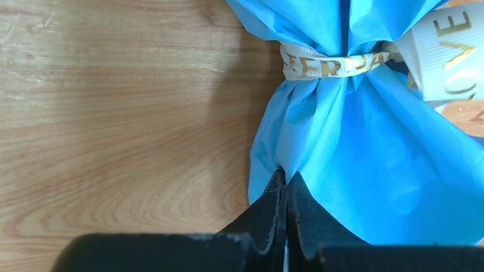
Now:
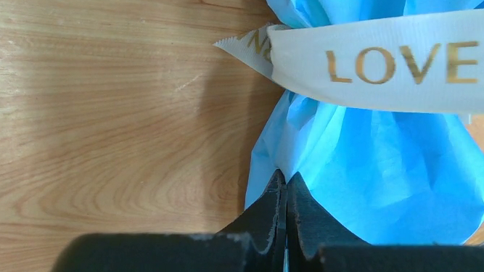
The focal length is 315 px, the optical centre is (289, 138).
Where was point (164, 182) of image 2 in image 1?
[177, 196]
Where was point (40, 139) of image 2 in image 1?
[62, 162]
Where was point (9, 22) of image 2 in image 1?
[30, 58]
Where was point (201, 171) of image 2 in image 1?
[213, 184]
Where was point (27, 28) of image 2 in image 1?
[46, 62]
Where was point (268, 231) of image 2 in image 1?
on the gripper
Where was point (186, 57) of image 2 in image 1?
[198, 79]
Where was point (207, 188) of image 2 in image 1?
[219, 200]
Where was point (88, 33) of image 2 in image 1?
[103, 63]
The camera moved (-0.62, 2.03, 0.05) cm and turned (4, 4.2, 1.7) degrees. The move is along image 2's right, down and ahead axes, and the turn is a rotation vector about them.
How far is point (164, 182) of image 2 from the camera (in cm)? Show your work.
Same point in image 1: (177, 196)
Lens distortion: small
With the camera's turn undone = (177, 196) rotated by (-4, -4.2, -1.7) degrees = (150, 225)
Shift in y = 225 - 182 = 43 px
Pixels from centre = 225 - 138 = 87 px
Depth = (focal length * move down - pixels from centre * move ahead) / shift = (315 * 2.03 - 87 * 0.05) / 43 = (639.45 - 4.35) / 43 = 635.1 / 43 = 14.8 cm
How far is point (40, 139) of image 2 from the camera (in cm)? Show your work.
Same point in image 1: (62, 162)
Lens distortion: small
With the camera's turn undone = (62, 162) rotated by (-4, -4.2, -1.7) degrees = (24, 194)
Shift in y = 194 - 139 = 55 px
Pixels from centre = 194 - 138 = 56 px
Depth = (focal length * move down - pixels from centre * move ahead) / shift = (315 * 2.03 - 56 * 0.05) / 55 = (639.45 - 2.8) / 55 = 636.65 / 55 = 11.6 cm
